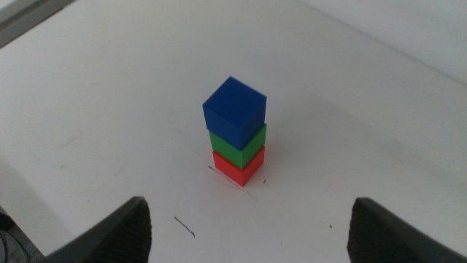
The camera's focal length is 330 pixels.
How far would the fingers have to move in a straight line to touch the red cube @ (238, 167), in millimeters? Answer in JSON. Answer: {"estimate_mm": 300}
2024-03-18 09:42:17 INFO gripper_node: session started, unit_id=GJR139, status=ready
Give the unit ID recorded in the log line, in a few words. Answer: GJR139
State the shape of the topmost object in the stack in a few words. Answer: A cube
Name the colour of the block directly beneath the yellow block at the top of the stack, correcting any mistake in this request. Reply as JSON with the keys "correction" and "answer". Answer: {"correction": "The block at the top of the stack is blue, not yellow.", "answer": "green"}
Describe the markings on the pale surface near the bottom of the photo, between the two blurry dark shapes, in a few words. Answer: A short, thin dark line
